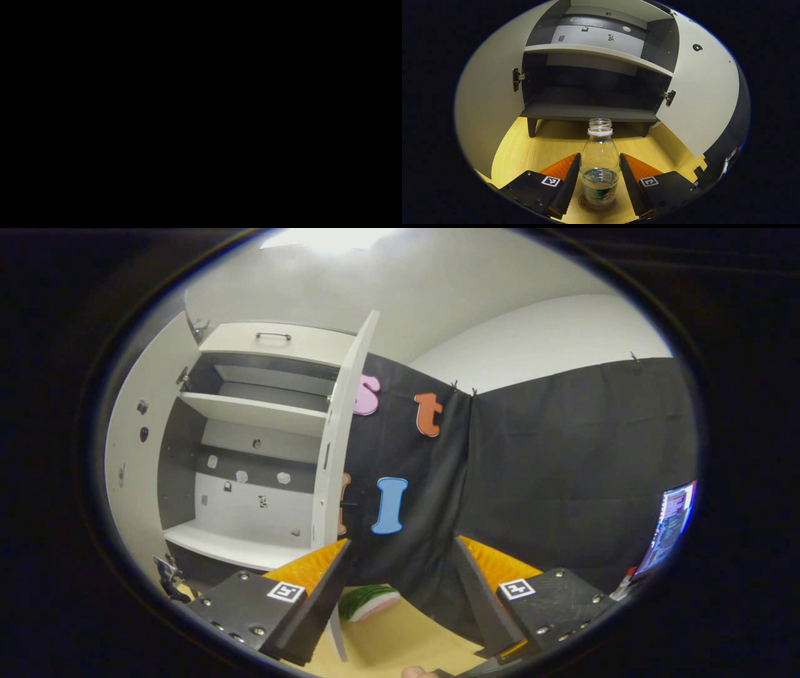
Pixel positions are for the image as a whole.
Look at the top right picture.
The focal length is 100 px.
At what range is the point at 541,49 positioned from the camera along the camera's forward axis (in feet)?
0.479

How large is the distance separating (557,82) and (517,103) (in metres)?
0.292

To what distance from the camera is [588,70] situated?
42.3 cm

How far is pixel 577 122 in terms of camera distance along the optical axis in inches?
15.74

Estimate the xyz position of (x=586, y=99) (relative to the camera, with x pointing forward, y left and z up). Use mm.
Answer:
(335, 48, 53)

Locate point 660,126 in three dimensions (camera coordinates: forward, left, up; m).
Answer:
(0.478, -0.335, -0.081)

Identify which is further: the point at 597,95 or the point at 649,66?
the point at 597,95

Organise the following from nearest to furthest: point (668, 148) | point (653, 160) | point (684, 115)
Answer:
1. point (684, 115)
2. point (653, 160)
3. point (668, 148)

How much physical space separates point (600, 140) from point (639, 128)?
0.366 m

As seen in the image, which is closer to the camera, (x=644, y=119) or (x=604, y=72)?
(x=644, y=119)

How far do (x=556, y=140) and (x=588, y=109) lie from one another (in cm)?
16.0

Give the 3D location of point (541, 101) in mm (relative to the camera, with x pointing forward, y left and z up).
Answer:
(269, 185, 43)

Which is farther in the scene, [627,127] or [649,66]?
[627,127]

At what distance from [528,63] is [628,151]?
0.428 meters

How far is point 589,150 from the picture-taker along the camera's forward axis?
11.9cm

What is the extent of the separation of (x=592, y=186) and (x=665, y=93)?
335mm

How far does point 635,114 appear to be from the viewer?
302 mm

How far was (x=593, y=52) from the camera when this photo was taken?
0.616ft

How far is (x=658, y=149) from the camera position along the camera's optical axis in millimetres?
325

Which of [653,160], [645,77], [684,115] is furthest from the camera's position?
[645,77]

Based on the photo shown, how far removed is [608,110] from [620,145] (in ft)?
0.485

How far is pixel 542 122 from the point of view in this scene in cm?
35.8

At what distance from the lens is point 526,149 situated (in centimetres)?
22.9
